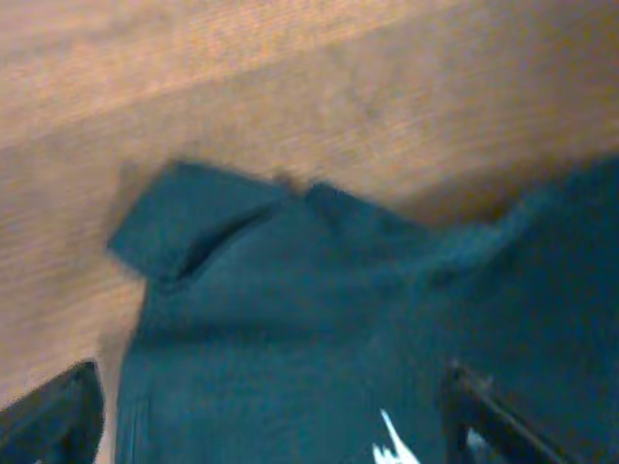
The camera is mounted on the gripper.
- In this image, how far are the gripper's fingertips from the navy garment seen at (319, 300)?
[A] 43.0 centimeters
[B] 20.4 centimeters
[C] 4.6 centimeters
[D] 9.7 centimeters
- D
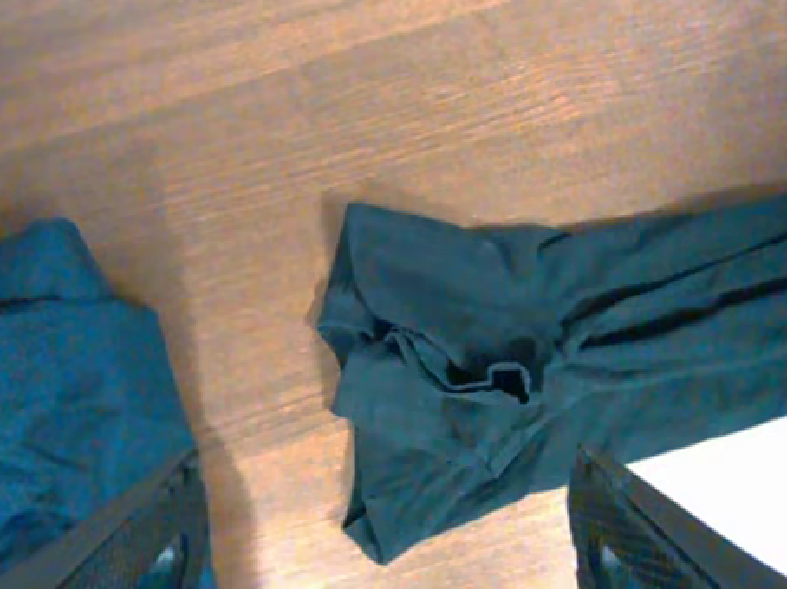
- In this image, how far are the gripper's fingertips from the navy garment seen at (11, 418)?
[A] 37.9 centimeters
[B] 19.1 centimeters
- A
